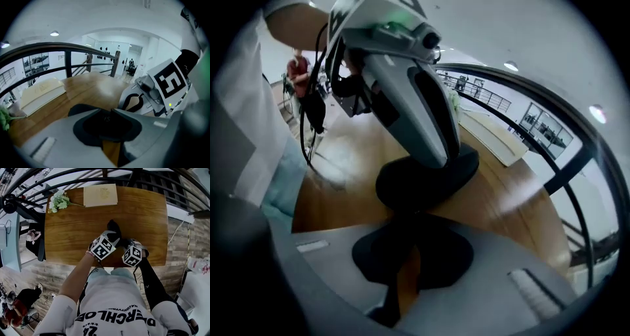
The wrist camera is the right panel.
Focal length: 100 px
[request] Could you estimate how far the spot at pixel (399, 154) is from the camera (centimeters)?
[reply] 18.3 cm
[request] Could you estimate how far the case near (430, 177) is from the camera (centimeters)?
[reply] 10.1 cm
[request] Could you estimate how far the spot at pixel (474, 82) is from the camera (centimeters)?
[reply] 346.9 cm
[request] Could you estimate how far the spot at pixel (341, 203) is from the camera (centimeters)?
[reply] 11.2 cm
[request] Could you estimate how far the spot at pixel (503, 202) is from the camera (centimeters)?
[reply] 14.5 cm
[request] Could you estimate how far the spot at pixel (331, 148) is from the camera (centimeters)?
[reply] 17.4 cm
